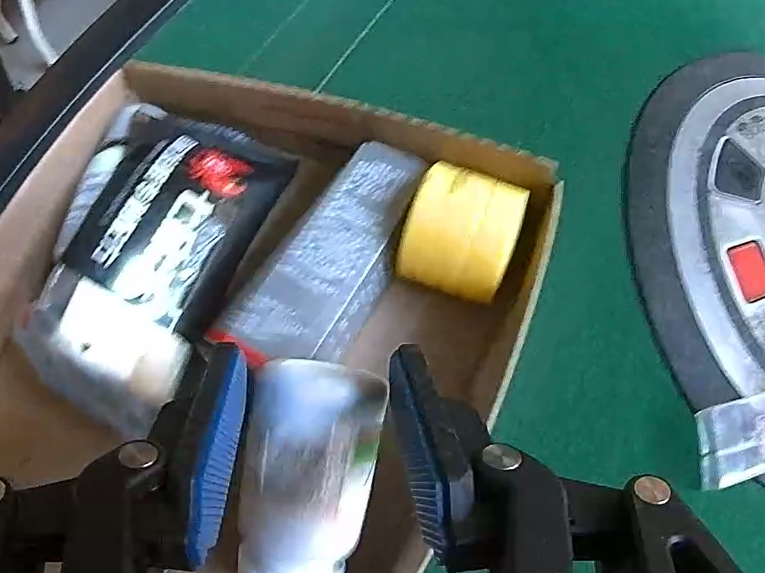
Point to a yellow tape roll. [461, 229]
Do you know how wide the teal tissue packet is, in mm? I can't find the teal tissue packet in this picture.
